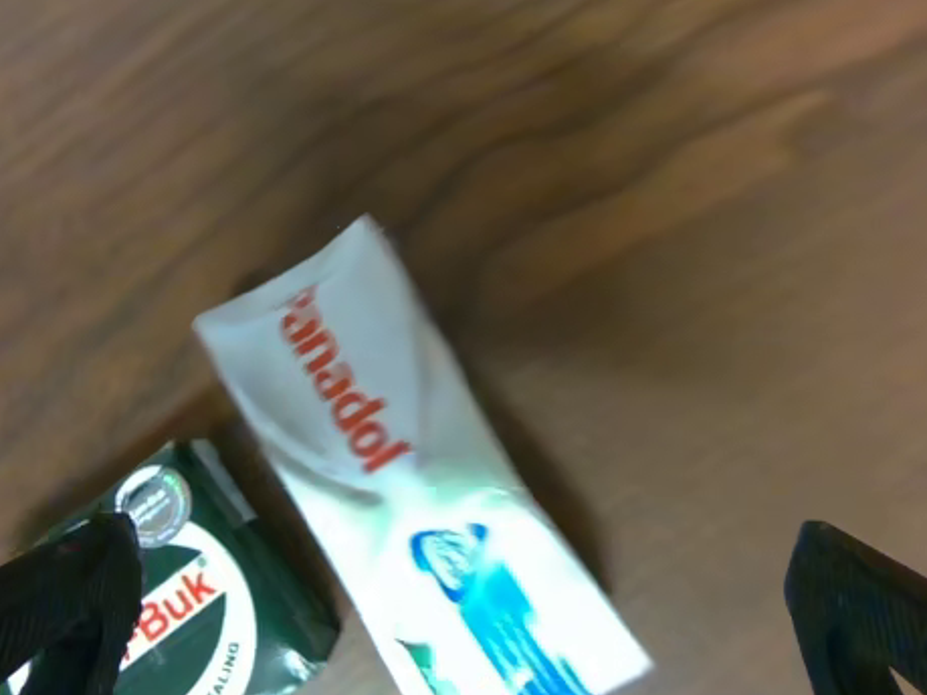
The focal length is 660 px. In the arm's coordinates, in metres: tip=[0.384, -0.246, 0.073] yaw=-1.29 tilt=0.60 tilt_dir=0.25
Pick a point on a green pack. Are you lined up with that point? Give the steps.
Green pack: at (207, 597)
Spot straight below the gripper: (459, 530)
Error right in the image ≈ -0.055 m
Error up in the image ≈ -0.015 m
Image right, in the arm's axes = (cos(yaw), sin(yaw)) = (cos(-1.29), sin(-1.29)) = (0.277, -0.961)
Image up, in the arm's axes = (-sin(yaw), cos(yaw)) = (0.961, 0.277)
Move = error right × image right + error up × image up = -0.055 × (0.277, -0.961) + (-0.015) × (0.961, 0.277) = (-0.030, 0.049) m
Goal = tip + move = (0.384, -0.246) + (-0.030, 0.049) = (0.354, -0.197) m
Length of the move = √((-0.030)² + 0.049²) = 0.057 m
Lined up (within 0.02 m)? 0.057 ≥ 0.02, so no
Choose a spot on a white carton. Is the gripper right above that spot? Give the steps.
White carton: at (376, 495)
Spot straight below the gripper: (459, 530)
Error right in the image ≈ -0.018 m
Error up in the image ≈ 0.007 m
Image right, in the arm's axes = (cos(yaw), sin(yaw)) = (cos(-1.29), sin(-1.29)) = (0.277, -0.961)
Image up, in the arm's axes = (-sin(yaw), cos(yaw)) = (0.961, 0.277)
Move = error right × image right + error up × image up = -0.018 × (0.277, -0.961) + 0.007 × (0.961, 0.277) = (0.002, 0.019) m
Goal = tip + move = (0.384, -0.246) + (0.002, 0.019) = (0.386, -0.227) m
Length of the move = √(0.002² + 0.019²) = 0.019 m
Lined up (within 0.02 m)? 0.019 < 0.02, so yes
